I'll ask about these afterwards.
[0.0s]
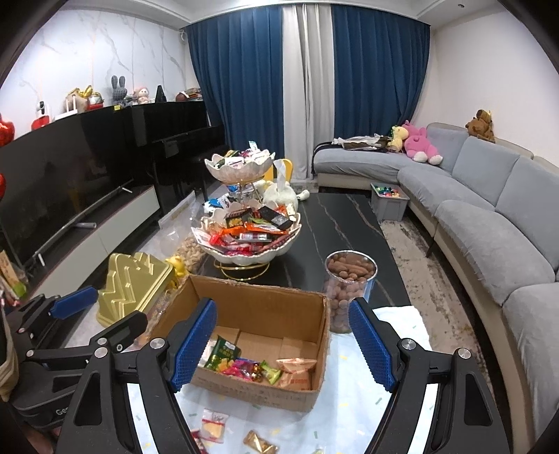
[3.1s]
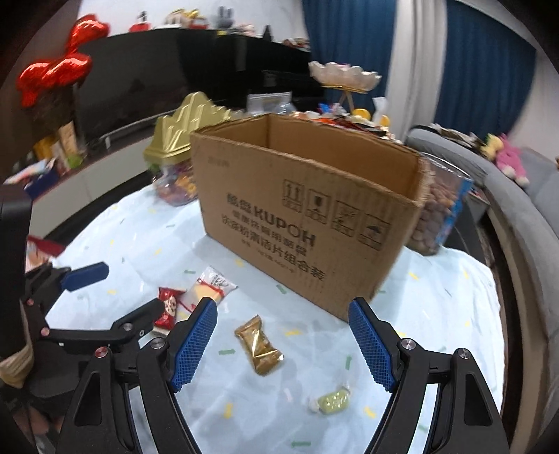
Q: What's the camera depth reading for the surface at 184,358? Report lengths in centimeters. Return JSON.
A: {"value_cm": 7}
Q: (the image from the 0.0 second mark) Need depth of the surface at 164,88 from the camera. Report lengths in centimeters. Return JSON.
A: {"value_cm": 177}
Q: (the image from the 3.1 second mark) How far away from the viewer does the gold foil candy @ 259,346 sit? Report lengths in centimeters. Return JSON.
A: {"value_cm": 18}
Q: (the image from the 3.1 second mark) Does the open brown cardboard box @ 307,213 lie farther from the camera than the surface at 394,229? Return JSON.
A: {"value": true}
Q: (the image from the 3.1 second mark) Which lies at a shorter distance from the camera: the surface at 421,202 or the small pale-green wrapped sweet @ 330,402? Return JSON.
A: {"value": "surface at 421,202"}
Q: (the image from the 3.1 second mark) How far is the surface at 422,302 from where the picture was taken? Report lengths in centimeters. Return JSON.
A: {"value_cm": 23}
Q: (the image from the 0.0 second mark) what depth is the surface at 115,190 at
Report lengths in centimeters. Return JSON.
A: {"value_cm": 132}
